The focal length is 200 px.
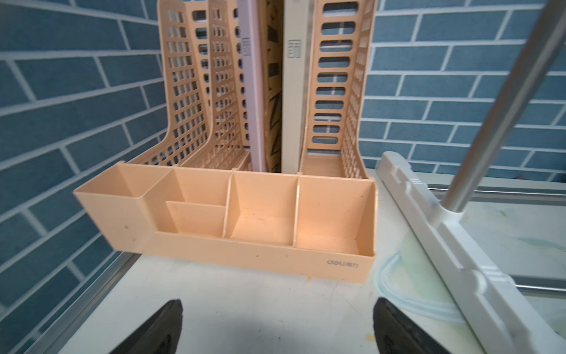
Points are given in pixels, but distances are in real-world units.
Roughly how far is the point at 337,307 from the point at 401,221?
0.570 ft

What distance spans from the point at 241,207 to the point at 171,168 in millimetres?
96

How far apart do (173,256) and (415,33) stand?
0.482 m

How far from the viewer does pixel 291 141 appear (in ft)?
0.719

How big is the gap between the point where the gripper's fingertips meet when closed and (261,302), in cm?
12.9

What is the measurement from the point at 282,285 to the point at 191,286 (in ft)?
0.335

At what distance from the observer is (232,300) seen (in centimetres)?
21.0

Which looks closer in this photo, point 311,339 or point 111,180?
point 311,339

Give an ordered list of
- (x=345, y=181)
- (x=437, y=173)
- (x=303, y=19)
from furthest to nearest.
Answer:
(x=437, y=173) → (x=345, y=181) → (x=303, y=19)

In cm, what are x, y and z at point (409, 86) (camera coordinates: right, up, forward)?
(24.2, 17.4, 35.9)

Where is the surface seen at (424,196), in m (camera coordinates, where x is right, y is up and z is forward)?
(0.202, -0.009, 0.268)

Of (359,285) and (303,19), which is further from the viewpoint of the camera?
(359,285)

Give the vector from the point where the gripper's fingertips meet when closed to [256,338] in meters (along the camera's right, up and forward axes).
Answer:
(-0.018, -0.079, 0.087)

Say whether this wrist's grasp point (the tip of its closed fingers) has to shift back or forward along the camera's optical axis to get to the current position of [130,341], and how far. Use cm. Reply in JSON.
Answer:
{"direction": "back", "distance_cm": 2.8}

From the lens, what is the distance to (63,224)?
237mm

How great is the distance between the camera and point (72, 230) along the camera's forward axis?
24.6cm

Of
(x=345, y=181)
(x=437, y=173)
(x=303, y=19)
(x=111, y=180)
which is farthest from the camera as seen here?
(x=437, y=173)

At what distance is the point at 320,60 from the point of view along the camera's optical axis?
36.6 cm

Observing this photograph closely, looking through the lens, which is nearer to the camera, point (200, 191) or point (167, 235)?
point (167, 235)

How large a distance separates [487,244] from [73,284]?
54.6 centimetres

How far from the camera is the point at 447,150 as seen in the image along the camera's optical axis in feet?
1.346

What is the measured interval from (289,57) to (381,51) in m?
0.254

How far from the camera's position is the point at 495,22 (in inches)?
12.19

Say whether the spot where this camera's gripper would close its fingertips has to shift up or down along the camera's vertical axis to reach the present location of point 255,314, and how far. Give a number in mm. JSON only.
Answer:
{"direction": "down", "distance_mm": 67}

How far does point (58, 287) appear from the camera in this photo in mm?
236

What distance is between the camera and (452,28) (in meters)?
0.317

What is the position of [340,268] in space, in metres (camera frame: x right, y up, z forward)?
(0.065, -0.077, 0.203)
